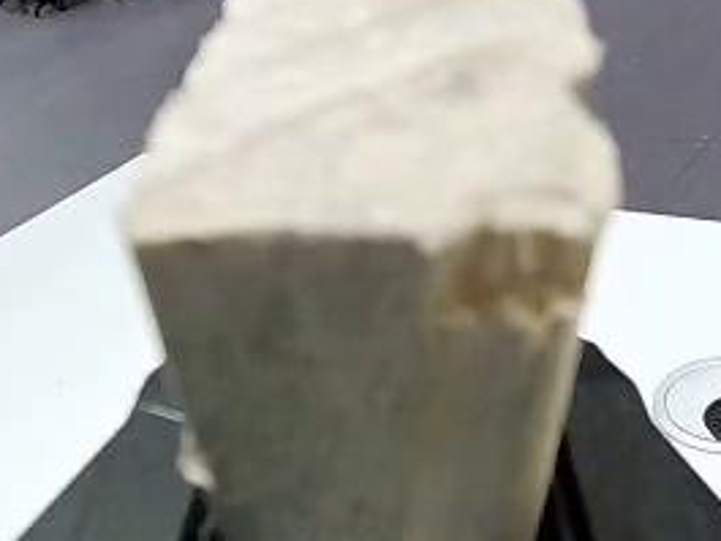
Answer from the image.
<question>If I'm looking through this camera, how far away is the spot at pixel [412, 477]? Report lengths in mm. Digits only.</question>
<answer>58</answer>
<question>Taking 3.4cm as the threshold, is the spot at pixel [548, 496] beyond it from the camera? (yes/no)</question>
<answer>yes</answer>
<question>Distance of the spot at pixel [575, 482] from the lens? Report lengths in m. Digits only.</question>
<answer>0.064</answer>
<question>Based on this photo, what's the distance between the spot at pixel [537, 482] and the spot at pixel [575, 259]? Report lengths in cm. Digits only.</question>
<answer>1.8</answer>
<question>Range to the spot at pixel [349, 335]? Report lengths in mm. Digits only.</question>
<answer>52</answer>
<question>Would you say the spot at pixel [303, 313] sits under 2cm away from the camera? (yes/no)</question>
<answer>no</answer>
